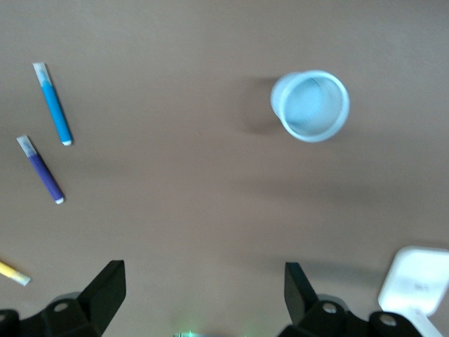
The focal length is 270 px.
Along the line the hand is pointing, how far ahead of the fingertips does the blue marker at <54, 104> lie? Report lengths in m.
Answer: 0.298 m
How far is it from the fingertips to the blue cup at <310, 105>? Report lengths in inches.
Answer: 14.1 in
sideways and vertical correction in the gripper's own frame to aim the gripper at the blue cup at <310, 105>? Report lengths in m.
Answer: 0.152 m right / 0.131 m up
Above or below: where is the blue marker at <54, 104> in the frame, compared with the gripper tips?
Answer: Above
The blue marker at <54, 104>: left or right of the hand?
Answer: Left
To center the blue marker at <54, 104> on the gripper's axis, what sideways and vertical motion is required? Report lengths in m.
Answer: 0.269 m left / 0.133 m up
